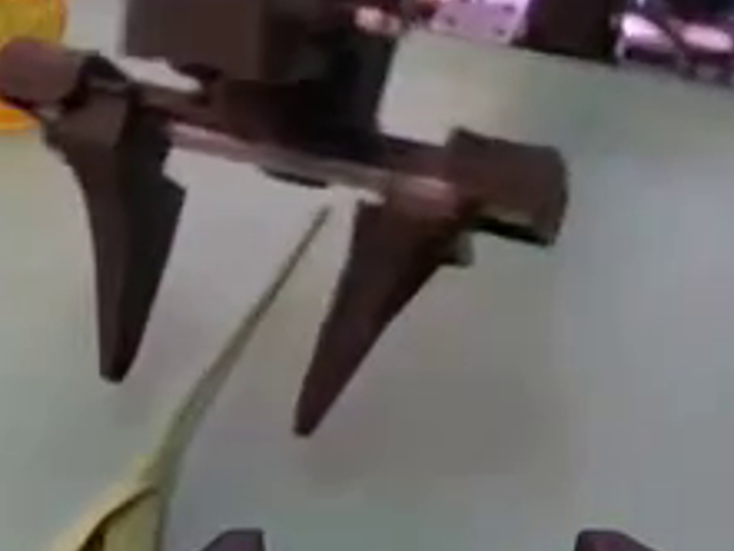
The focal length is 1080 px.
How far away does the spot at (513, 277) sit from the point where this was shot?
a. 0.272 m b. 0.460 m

b

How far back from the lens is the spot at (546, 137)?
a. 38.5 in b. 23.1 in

b

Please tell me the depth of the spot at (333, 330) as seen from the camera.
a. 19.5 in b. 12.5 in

b

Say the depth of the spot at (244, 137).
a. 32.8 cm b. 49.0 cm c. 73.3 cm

a

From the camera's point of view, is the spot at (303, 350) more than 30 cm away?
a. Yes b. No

a

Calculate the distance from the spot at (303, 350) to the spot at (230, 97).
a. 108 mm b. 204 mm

a

